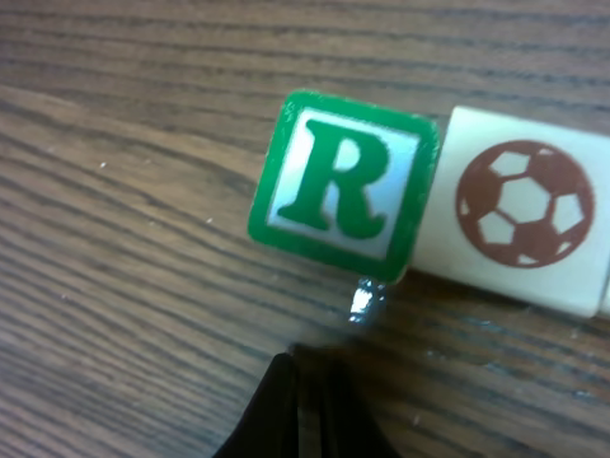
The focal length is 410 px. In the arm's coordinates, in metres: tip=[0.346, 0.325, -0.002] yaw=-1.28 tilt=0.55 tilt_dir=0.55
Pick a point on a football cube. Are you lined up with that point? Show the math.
Football cube: pixel (526, 210)
Where the gripper would land: (325, 372)
Gap right in the picture ≈ 0.038 m
Gap up in the picture ≈ 0.034 m
Picture right, in the arm's axes = (cos(yaw), sin(yaw)) = (cos(-1.28), sin(-1.28)) = (0.287, -0.958)
Picture up, in the arm's axes = (-sin(yaw), cos(yaw)) = (0.958, 0.287)
Move = gap right * picture right + gap up * picture up = 0.038 * (0.287, -0.958) + 0.034 * (0.958, 0.287) = (0.043, -0.027) m
New position = tip + move = (0.346, 0.325) + (0.043, -0.027) = (0.389, 0.298) m
Length of the move = sqrt(0.043^2 + (-0.027)^2) = 0.051 m
Lined up (within 0.02 m)? 0.051 >= 0.02, so no
